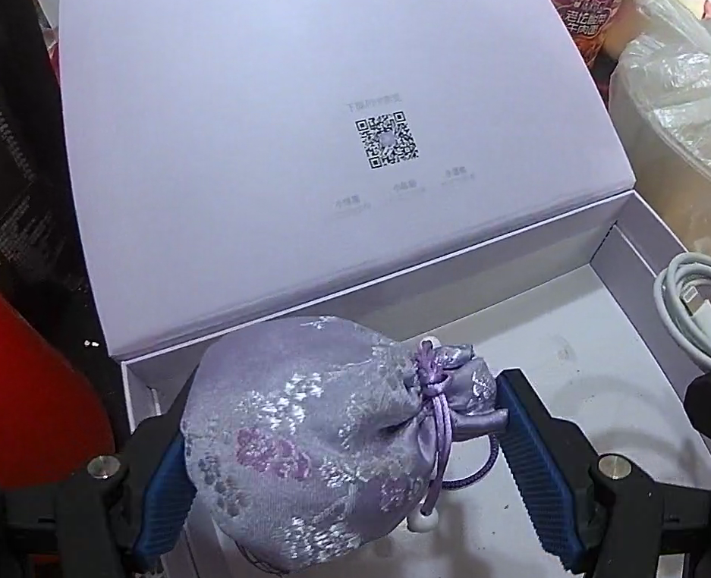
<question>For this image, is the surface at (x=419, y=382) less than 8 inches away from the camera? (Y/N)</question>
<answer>Y.</answer>
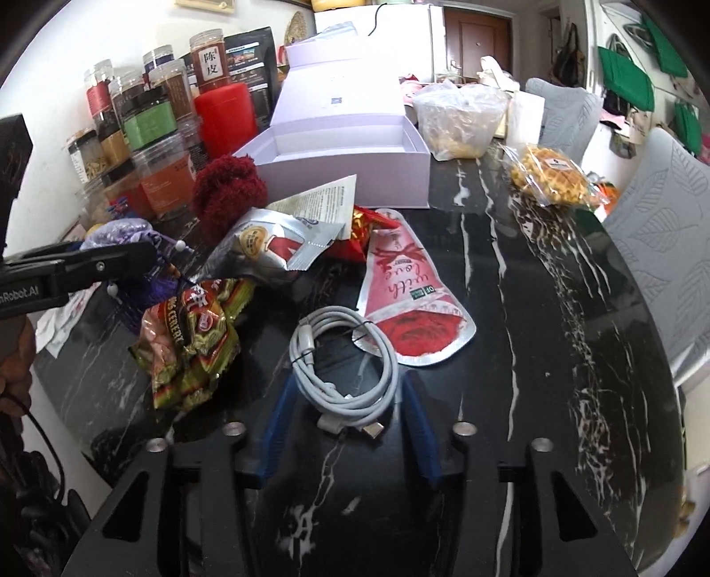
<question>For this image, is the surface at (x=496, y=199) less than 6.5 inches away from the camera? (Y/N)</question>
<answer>N.</answer>
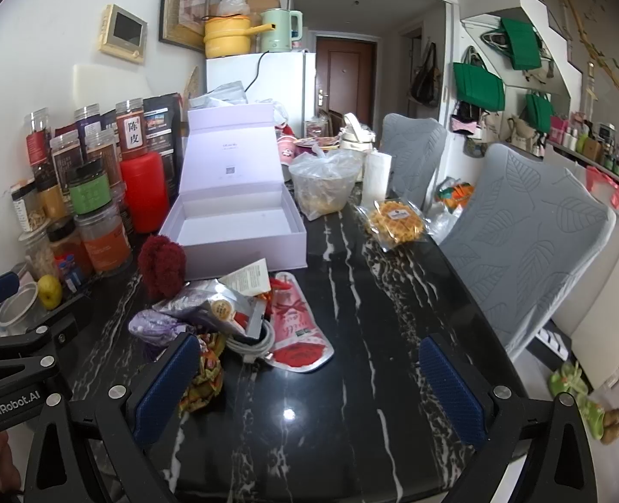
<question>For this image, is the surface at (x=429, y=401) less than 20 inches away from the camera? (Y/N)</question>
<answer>Y.</answer>
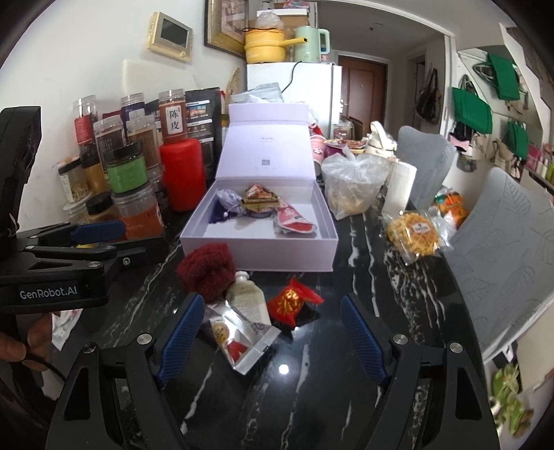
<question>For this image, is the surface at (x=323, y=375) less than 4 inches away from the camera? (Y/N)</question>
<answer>N.</answer>
